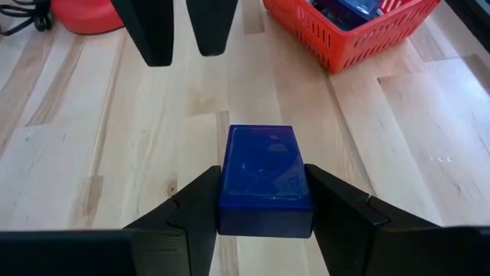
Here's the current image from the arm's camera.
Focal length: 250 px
**Question:** What's the minimum gripper opening that fits around the navy block at x=266, y=178 in inches? Number only.
**Answer:** 1.2

**Question:** Depth check: which is nearer the camera, the red tray at x=360, y=42 or the navy block at x=266, y=178?
**Answer:** navy block

